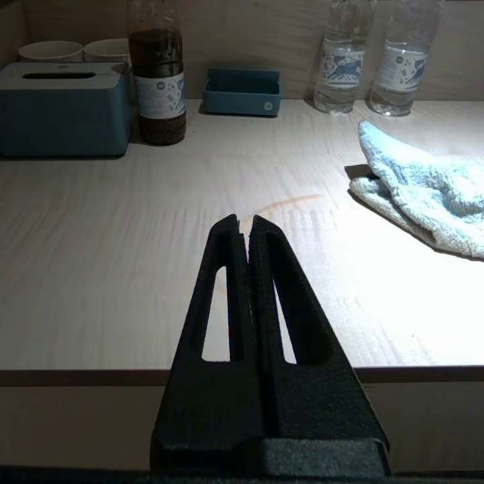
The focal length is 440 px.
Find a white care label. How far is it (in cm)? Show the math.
Position in the image: (400, 71)
Edge pixels: (380, 66), (422, 74)
Apparent size = sqrt((422 - 380)**2 + (74 - 66)**2) = 43 px
True size ~ 6.0 cm
Distance = focal length * true size / apparent size = 440 * 6.0 / 43 = 61.4 cm
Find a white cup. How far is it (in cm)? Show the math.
Position in the image: (53, 51)
Edge pixels: (19, 51), (82, 51)
Apparent size = 82 - 19 = 63 px
True size ~ 8.5 cm
Distance = focal length * true size / apparent size = 440 * 8.5 / 63 = 59.4 cm
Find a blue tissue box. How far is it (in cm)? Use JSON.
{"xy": [241, 89], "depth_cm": 67.2}
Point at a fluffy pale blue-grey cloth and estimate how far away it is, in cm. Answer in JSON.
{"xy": [444, 199], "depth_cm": 42.5}
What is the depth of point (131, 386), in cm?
31.9
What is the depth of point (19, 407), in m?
0.33
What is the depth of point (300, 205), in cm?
47.2
